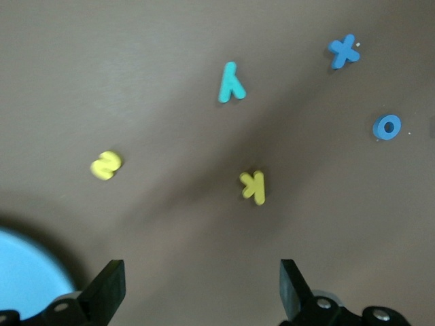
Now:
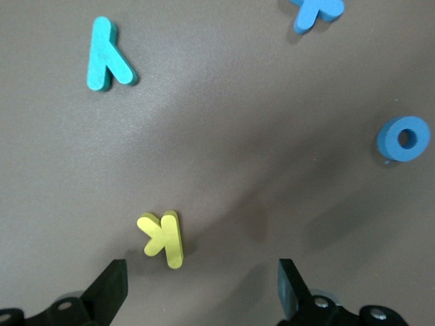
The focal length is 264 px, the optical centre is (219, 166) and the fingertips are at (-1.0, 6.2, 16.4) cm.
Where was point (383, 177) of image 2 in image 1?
[374, 148]
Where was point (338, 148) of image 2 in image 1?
[352, 133]
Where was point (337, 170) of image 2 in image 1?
[350, 145]
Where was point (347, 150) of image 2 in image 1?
[356, 134]
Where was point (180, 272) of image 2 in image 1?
[260, 209]
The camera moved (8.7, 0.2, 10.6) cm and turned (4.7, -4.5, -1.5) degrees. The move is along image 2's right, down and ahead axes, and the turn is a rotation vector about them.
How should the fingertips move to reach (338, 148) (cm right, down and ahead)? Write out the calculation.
Match in image 1: (352, 133)
Lens distortion: small
Corrected for the turn = (352, 133) rotated by (-4.7, 4.5, 1.5) degrees = (379, 158)
Disparity in x = 379 − 338 = 41 px
Pixels from centre = 379 − 219 = 160 px
Depth = (focal length × move right − pixels from centre × move ahead) ÷ disparity = (264 × 8.7 − 160 × 10.6) ÷ 41 = (2296.8 − 1696) ÷ 41 = 600.8 ÷ 41 = 14.7 cm
Right of the camera = (x − centre x) × depth ÷ focal length = (338 − 219) × 14.7 ÷ 264 = 6.6 cm
Down from the camera = (y − centre y) × depth ÷ focal length = (148 − 166) × 14.7 ÷ 264 = -1.0 cm
From the fingertips = (right, down, depth) − fingertips = (6.6, -1.0, 14.7) − (-1.0, 6.2, 16.4) = (7.6, -7.2, -1.7) cm
Would the fingertips close on that exact spot? no
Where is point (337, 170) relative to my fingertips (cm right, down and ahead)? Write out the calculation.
Match in image 1: (350, 145)
Lens distortion: small
Corrected for the turn = (350, 145) rotated by (-4.7, 4.5, 1.5) degrees = (377, 170)
Disparity in x = 377 − 337 = 40 px
Pixels from centre = 377 − 219 = 158 px
Depth = (focal length × move right − pixels from centre × move ahead) ÷ disparity = (264 × 8.7 − 158 × 10.6) ÷ 40 = (2296.8 − 1674.8) ÷ 40 = 622 ÷ 40 = 15.6 cm
Right of the camera = (x − centre x) × depth ÷ focal length = (337 − 219) × 15.6 ÷ 264 = 7.0 cm
Down from the camera = (y − centre y) × depth ÷ focal length = (170 − 166) × 15.6 ÷ 264 = 0.2 cm
From the fingertips = (right, down, depth) − fingertips = (7.0, 0.2, 15.6) − (-1.0, 6.2, 16.4) = (8.0, -6.0, -0.8) cm
Would the fingertips close on that exact spot? no
